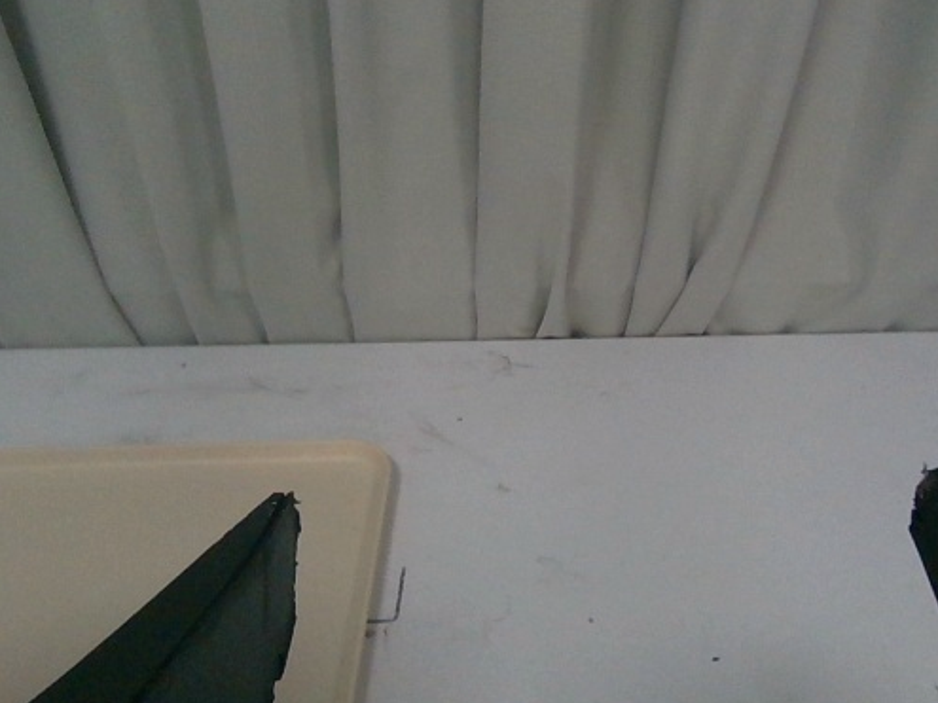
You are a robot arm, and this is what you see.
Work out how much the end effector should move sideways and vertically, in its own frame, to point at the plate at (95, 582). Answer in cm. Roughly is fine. left by 24 and down by 26
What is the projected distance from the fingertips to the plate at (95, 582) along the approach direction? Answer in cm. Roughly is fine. 21
